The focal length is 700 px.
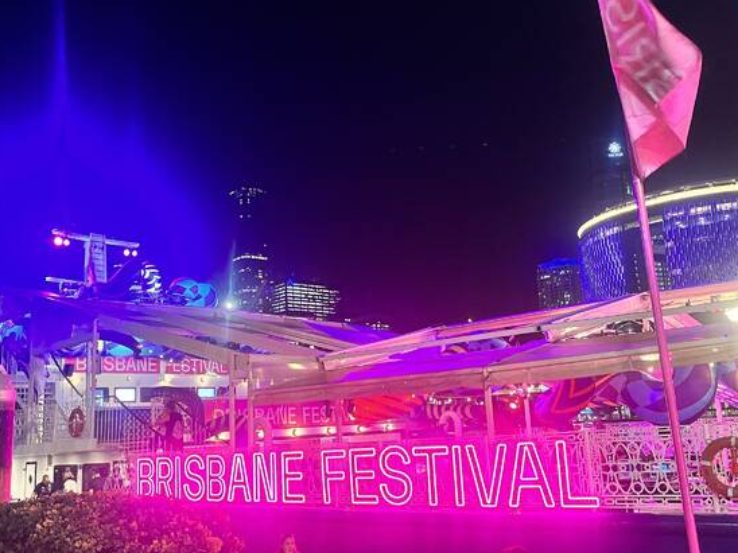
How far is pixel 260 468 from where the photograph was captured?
505 inches

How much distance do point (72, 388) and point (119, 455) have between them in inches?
119

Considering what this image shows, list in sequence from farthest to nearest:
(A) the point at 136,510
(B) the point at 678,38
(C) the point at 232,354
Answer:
(C) the point at 232,354 → (A) the point at 136,510 → (B) the point at 678,38

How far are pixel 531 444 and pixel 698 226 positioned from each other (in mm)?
52148

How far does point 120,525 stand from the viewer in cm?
826

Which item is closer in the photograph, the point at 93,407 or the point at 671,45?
the point at 671,45

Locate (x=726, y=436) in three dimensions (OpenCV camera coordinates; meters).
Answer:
(4.41, 1.98, 8.49)

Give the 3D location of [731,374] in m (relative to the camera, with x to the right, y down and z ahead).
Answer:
(6.20, 1.68, 11.77)

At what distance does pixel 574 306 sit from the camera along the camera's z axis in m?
15.0

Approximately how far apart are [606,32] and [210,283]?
28830 mm

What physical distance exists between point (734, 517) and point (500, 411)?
10.5 metres

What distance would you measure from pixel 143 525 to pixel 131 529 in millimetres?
146

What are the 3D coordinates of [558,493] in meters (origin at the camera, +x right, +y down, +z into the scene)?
(2.61, 3.00, 9.58)

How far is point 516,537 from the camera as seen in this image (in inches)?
384

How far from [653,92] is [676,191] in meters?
55.7

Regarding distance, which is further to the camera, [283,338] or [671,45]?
[283,338]

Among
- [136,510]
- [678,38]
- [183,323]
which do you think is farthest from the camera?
[183,323]

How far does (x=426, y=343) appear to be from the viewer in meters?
12.9

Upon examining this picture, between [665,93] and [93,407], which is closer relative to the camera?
[665,93]

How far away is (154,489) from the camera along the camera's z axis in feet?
47.7

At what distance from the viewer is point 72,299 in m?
19.1

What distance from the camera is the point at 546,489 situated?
9636 mm

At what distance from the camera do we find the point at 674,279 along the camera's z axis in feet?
195
